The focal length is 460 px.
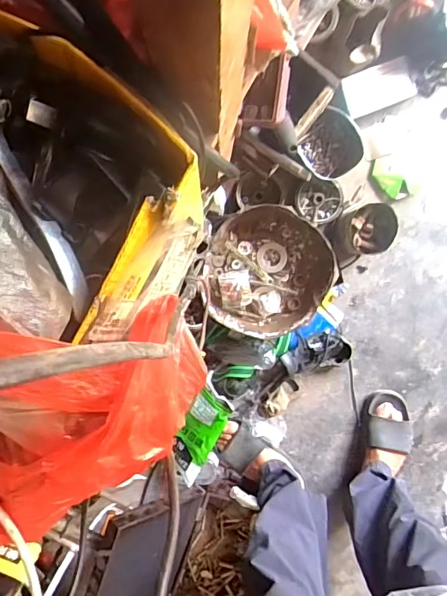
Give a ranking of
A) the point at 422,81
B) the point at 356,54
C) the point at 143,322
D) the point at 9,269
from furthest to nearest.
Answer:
the point at 422,81
the point at 356,54
the point at 143,322
the point at 9,269

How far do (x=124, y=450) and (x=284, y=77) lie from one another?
1.880 ft

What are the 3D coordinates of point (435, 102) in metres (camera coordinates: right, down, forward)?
(0.463, -0.425, 1.000)

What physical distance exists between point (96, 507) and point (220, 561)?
13.37 inches

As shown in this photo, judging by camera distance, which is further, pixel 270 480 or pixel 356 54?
pixel 270 480

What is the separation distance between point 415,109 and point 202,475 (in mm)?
942

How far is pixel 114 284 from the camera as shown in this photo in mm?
299

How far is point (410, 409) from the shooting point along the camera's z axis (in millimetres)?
1087

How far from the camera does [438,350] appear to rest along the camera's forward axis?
1083 millimetres

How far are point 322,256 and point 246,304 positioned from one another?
18.5 centimetres

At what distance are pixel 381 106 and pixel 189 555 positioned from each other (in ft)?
3.71

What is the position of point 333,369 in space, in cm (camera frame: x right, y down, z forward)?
(25.9, 16.7, 107.5)

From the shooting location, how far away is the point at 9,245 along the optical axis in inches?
10.89

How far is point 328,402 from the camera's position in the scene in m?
1.09

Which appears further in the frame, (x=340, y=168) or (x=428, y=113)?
(x=428, y=113)

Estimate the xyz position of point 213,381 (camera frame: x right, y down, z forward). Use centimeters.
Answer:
(-2.2, 18.9, 103.8)

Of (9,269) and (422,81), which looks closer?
(9,269)

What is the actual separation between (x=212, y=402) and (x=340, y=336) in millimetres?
331

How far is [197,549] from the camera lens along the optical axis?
112.8cm

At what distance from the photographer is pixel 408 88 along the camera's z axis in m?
0.96

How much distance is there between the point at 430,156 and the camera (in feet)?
3.36

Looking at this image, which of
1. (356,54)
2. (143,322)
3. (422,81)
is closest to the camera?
(143,322)

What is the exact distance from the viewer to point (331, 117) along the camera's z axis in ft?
3.05
